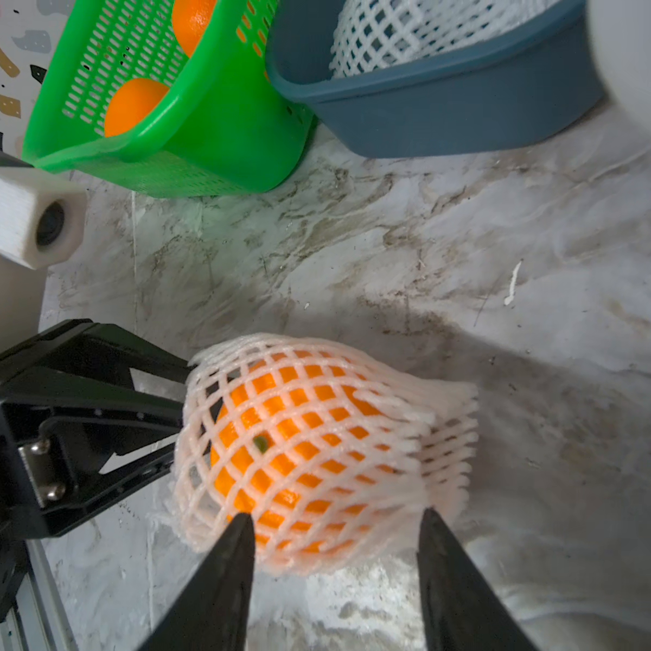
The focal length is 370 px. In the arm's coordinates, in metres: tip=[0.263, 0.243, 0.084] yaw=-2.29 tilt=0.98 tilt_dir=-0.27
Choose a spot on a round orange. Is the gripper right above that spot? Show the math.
Round orange: pixel (139, 96)
Spot straight below the gripper: (381, 523)
Error right in the picture ~ -0.181 m
Error up in the picture ~ 0.268 m
Picture right, in the arm's axes = (cos(yaw), sin(yaw)) = (cos(-2.29), sin(-2.29)) = (-0.659, -0.752)
Picture up, in the arm's axes = (-sin(yaw), cos(yaw)) = (0.752, -0.659)
Move = error right * picture right + error up * picture up = -0.181 * (-0.659, -0.752) + 0.268 * (0.752, -0.659) = (0.321, -0.041) m
New position = tip + move = (0.263, 0.243) + (0.321, -0.041) = (0.584, 0.202) m
Distance to move = sqrt(0.321**2 + (-0.041)**2) = 0.324 m
Lined up (within 0.02 m)? 0.324 >= 0.02, so no
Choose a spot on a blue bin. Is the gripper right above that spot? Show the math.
Blue bin: pixel (490, 96)
Spot straight below the gripper: (381, 523)
Error right in the picture ~ 0.053 m
Error up in the picture ~ 0.138 m
Picture right, in the arm's axes = (cos(yaw), sin(yaw)) = (cos(-2.29), sin(-2.29)) = (-0.659, -0.752)
Picture up, in the arm's axes = (-sin(yaw), cos(yaw)) = (0.752, -0.659)
Move = error right * picture right + error up * picture up = 0.053 * (-0.659, -0.752) + 0.138 * (0.752, -0.659) = (0.069, -0.131) m
New position = tip + move = (0.263, 0.243) + (0.069, -0.131) = (0.332, 0.112) m
Distance to move = sqrt(0.069**2 + (-0.131)**2) = 0.148 m
Lined up (within 0.02 m)? 0.148 >= 0.02, so no
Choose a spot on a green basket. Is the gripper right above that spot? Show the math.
Green basket: pixel (218, 141)
Spot straight below the gripper: (381, 523)
Error right in the picture ~ -0.080 m
Error up in the picture ~ 0.173 m
Picture right, in the arm's axes = (cos(yaw), sin(yaw)) = (cos(-2.29), sin(-2.29)) = (-0.659, -0.752)
Picture up, in the arm's axes = (-sin(yaw), cos(yaw)) = (0.752, -0.659)
Move = error right * picture right + error up * picture up = -0.080 * (-0.659, -0.752) + 0.173 * (0.752, -0.659) = (0.183, -0.054) m
New position = tip + move = (0.263, 0.243) + (0.183, -0.054) = (0.446, 0.189) m
Distance to move = sqrt(0.183**2 + (-0.054)**2) = 0.191 m
Lined up (within 0.02 m)? 0.191 >= 0.02, so no
